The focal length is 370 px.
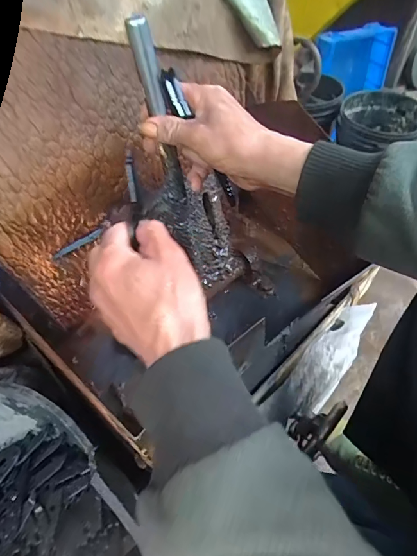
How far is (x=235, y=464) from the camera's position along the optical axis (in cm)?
17.4

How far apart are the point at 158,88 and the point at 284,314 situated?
14.39 inches

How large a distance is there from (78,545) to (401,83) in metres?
2.666

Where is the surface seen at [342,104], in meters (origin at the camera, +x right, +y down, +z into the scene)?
(0.591, -0.763, 1.621)

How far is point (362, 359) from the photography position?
1.203 m

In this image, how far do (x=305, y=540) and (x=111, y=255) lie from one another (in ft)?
0.638

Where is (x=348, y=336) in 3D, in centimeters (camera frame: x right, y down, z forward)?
(21.5, 9.0, 56.5)

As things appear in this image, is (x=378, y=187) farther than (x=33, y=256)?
No

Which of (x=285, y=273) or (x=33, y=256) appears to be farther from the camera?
(x=285, y=273)

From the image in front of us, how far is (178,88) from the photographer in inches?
13.48

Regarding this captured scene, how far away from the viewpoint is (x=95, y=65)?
378 mm

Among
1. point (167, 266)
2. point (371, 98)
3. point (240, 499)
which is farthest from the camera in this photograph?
point (371, 98)

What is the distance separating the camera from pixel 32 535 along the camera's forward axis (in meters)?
0.356

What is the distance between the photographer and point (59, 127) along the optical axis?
36.4 cm

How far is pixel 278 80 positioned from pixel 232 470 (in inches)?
25.29

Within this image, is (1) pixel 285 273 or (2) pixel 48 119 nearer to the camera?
(2) pixel 48 119

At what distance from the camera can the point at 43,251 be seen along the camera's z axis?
16.97 inches

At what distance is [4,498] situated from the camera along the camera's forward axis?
386 mm

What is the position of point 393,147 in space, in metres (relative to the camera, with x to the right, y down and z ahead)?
(0.136, -0.096, 0.270)

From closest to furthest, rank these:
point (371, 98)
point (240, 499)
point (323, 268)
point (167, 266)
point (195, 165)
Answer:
point (240, 499)
point (167, 266)
point (195, 165)
point (323, 268)
point (371, 98)

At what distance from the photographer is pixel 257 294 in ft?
1.927

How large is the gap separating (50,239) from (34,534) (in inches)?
11.89

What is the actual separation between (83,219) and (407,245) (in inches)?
13.70
